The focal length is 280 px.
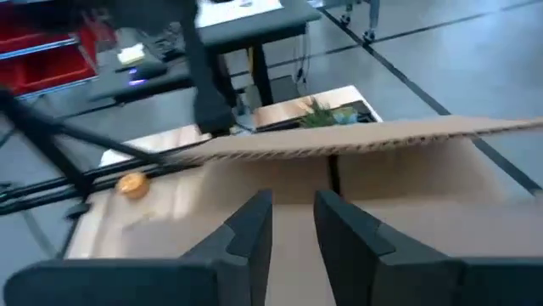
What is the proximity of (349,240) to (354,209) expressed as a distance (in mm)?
14

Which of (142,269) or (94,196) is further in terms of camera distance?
(94,196)

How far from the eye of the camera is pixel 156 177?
2.282ft

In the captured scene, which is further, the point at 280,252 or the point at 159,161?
the point at 159,161

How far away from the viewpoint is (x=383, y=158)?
23.91 inches

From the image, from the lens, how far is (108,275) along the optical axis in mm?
34

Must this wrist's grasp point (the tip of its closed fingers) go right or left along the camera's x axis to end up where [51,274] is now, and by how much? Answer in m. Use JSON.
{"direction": "left", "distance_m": 0.038}

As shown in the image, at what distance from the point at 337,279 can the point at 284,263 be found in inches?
16.76

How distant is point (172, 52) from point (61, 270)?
968 millimetres

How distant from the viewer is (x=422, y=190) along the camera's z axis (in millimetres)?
532

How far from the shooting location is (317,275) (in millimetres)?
454

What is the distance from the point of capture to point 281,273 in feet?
1.531

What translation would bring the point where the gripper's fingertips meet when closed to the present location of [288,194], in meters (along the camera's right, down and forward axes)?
(0.027, 0.067, 0.479)

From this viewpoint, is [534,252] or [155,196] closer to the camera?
[534,252]

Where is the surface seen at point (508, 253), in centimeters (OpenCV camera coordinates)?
(37.2, 15.5, 42.5)

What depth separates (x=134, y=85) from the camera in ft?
2.769

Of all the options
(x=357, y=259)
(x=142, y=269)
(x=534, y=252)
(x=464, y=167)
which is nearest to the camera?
(x=142, y=269)

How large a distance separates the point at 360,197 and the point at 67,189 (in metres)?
0.703

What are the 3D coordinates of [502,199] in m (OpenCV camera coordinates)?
(0.422, 0.082, 0.493)

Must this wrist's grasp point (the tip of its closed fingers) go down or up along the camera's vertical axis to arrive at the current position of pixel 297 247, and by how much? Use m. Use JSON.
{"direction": "down", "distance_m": 0.150}

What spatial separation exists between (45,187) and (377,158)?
832 millimetres

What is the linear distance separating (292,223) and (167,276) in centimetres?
51.7

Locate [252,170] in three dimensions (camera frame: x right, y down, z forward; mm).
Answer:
(-43, 39, 658)

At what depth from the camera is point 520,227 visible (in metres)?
0.452

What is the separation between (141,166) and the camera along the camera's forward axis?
0.713 meters

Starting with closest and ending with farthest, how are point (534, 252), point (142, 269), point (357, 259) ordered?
point (142, 269), point (357, 259), point (534, 252)

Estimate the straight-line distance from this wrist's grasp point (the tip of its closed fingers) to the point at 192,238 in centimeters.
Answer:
49.2
